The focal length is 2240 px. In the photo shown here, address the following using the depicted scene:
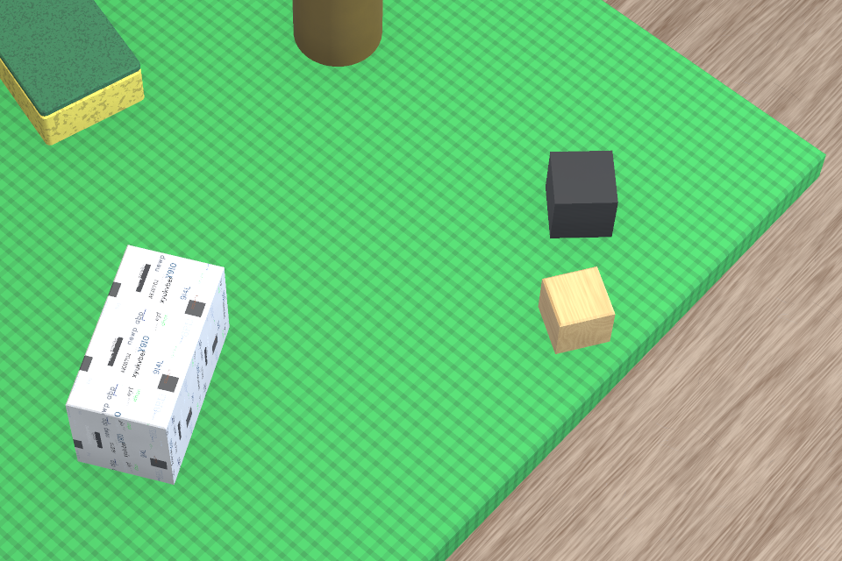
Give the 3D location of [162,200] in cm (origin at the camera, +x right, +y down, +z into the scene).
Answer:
(-16.9, -5.3, 146.7)

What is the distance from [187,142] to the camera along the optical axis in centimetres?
149.2

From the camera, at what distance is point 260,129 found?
150.0 cm

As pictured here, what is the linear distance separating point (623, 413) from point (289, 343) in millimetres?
899

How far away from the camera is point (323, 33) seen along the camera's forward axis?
1499 mm

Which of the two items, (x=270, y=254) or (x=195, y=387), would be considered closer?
(x=195, y=387)

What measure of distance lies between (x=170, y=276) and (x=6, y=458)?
0.496ft

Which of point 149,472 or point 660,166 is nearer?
point 149,472

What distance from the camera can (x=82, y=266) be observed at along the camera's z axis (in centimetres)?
143.9

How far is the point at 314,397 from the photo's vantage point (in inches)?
54.85

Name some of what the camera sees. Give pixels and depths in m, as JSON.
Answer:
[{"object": "box", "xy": [149, 365], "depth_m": 1.318}]

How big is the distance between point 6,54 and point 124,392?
29.0 cm

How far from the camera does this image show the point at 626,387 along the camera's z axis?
2.276 meters

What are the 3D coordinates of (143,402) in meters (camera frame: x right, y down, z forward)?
(-0.162, 0.071, 1.305)

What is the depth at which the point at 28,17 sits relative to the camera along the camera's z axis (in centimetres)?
149.4

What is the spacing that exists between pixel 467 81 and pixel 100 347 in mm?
347

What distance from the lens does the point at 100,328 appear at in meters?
1.331
